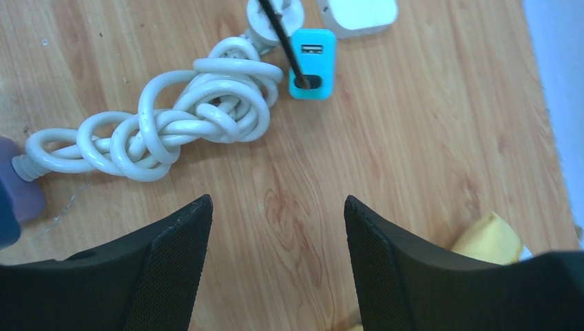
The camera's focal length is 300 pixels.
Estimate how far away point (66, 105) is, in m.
0.172
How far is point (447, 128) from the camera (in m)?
0.281
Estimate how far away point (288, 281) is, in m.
0.214
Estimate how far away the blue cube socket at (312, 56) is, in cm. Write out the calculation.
Real size: about 4.1 cm
Edge pixels: (310, 99), (314, 29)
Apparent size = sqrt((314 - 310)^2 + (99 - 29)^2) = 70 px
Distance from the camera = focal length * real size / apparent size = 300 * 4.1 / 70 = 17.6 cm
